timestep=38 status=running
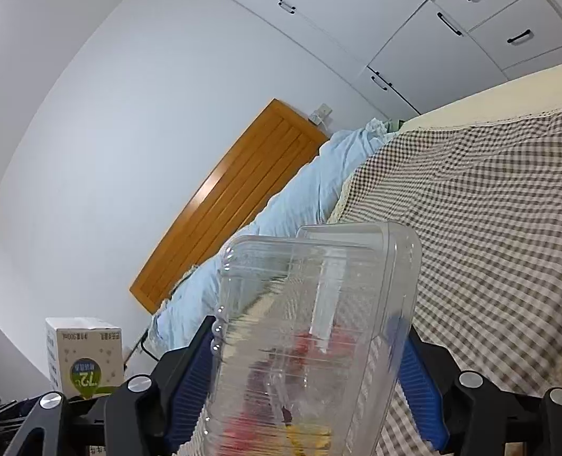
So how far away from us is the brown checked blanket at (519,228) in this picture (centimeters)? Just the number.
27.9

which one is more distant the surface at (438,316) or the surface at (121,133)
surface at (121,133)

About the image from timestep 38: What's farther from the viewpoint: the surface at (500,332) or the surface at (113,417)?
surface at (500,332)

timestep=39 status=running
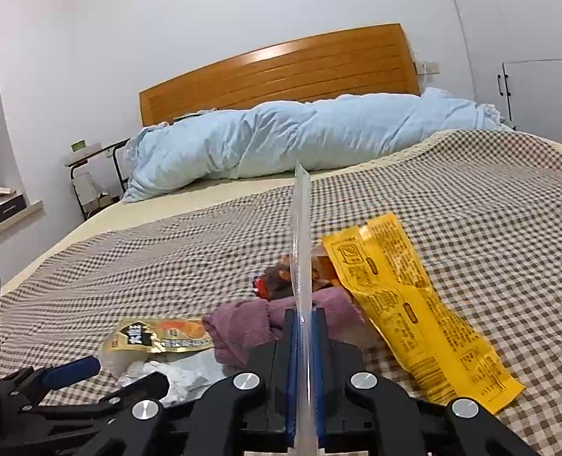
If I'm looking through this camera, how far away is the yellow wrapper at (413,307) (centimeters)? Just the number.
23.1

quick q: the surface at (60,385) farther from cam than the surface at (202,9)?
no

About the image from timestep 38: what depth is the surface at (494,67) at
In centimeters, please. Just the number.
98.1

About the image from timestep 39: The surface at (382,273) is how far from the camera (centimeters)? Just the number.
27.9

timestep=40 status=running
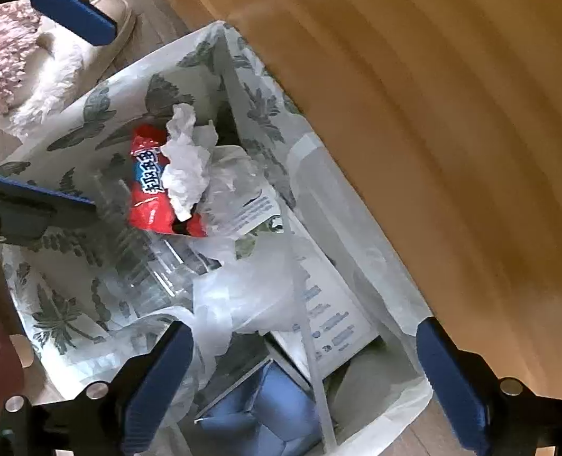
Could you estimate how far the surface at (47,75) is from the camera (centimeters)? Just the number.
28.5

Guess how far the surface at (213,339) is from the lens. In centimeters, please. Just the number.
20.4

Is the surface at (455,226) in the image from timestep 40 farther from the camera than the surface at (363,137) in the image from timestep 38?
no

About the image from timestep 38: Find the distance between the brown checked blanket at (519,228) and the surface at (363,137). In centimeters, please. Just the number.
87.6

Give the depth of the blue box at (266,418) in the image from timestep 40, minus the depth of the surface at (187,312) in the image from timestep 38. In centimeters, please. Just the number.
-129.8

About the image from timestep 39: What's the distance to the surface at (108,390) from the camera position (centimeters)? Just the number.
26.6

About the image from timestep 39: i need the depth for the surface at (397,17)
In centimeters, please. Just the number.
167.0

